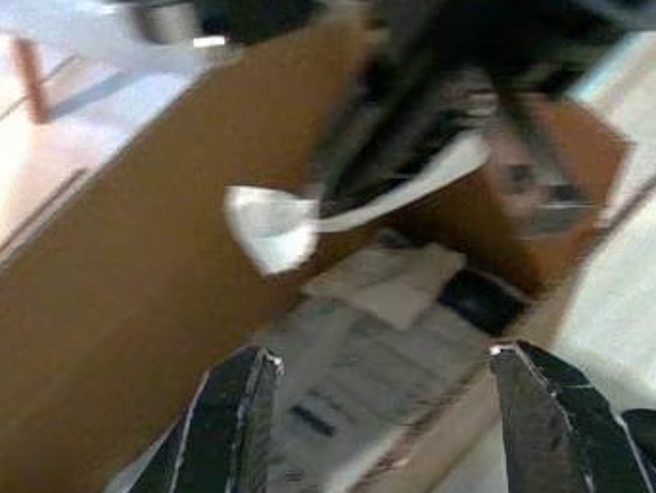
Check which of the spot at 288,409 and the spot at 516,474 is farther from the camera. Answer: spot at 288,409
how far is it the spot at 8,6 to the spot at 137,290
Use cm. Leave out the unit. Answer: 34.3
depth of the spot at 373,273 relative to the spot at 137,290, how much more
Use cm. Leave out the unit. Answer: 17.5
